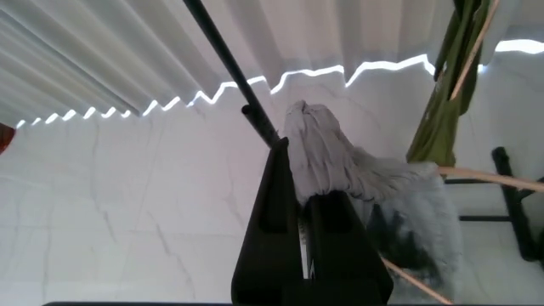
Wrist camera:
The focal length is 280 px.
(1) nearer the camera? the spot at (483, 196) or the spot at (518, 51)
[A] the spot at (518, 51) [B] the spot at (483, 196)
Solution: [B]
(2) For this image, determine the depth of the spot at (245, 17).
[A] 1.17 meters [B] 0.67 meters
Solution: [A]
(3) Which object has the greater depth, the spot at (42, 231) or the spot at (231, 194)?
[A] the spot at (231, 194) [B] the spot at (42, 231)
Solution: [B]
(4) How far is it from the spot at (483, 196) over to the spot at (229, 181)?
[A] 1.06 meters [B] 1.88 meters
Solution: [A]
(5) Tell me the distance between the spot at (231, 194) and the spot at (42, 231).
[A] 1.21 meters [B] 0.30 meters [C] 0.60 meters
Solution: [A]
